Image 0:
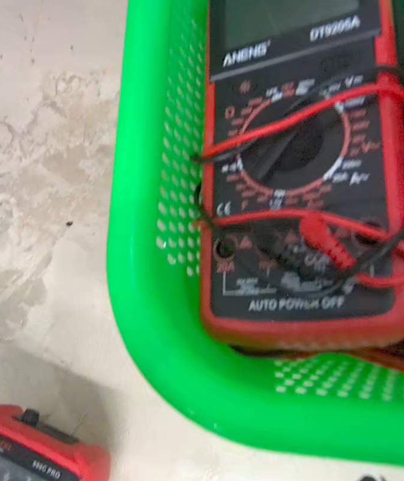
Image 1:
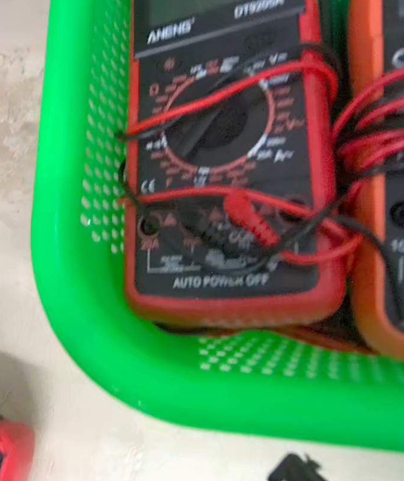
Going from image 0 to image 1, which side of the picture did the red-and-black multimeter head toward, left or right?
Left.
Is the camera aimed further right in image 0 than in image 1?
No.
